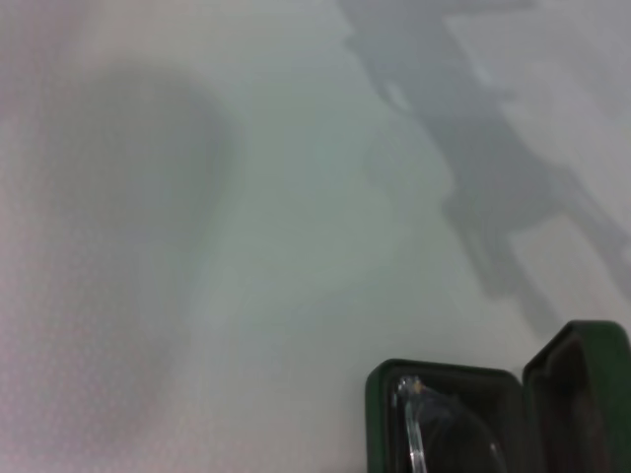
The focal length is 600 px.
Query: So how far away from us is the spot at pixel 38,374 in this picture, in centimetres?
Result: approximately 21.6 centimetres
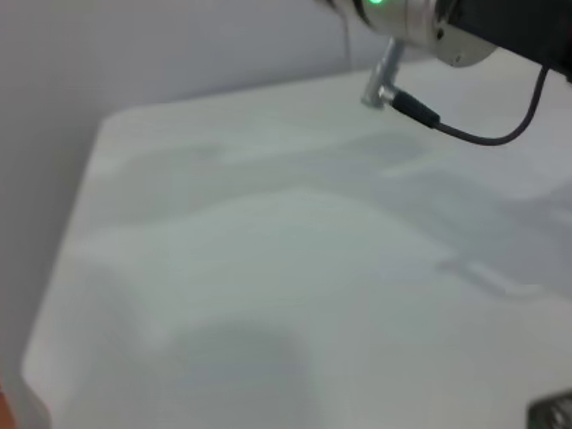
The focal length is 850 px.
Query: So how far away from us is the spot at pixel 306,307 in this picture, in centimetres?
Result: approximately 44.7 centimetres
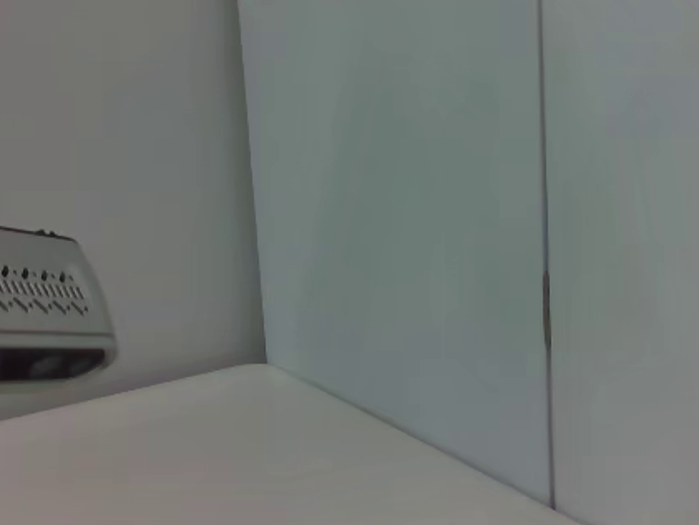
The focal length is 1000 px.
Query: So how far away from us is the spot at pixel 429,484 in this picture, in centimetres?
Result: approximately 69.8 centimetres
